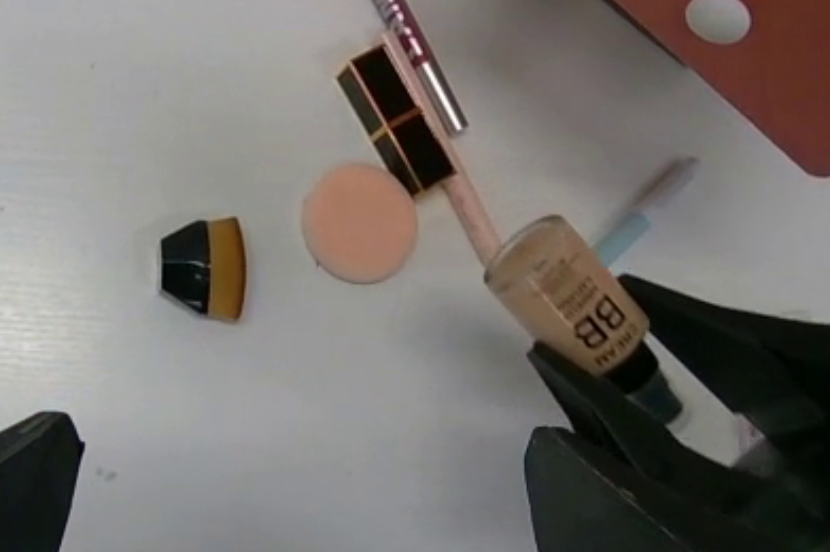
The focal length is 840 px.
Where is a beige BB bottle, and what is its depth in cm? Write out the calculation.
Position in the image: (546, 272)
Edges: (563, 355), (629, 295)
Span in pixels = √((629 − 563)² + (355 − 295)²) = 89 px
Actual span ≈ 3.1 cm
Distance from the camera = focal length × actual span / span in pixels = 840 × 3.1 / 89 = 29.3 cm
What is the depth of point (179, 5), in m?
0.397
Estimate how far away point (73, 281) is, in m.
0.374
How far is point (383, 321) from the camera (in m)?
0.420
